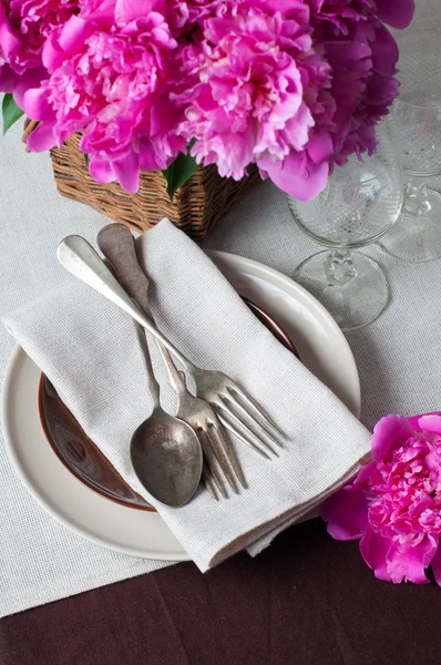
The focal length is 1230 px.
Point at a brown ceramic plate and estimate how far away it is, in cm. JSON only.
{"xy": [88, 449], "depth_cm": 82.4}
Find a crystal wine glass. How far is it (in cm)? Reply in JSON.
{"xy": [350, 229], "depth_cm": 85.3}
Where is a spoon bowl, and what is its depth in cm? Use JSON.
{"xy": [166, 458], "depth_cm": 79.2}
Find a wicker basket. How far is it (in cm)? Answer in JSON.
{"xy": [150, 195], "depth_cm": 88.7}
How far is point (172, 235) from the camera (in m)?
0.878
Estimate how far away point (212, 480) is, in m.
0.786
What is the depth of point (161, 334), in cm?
83.7
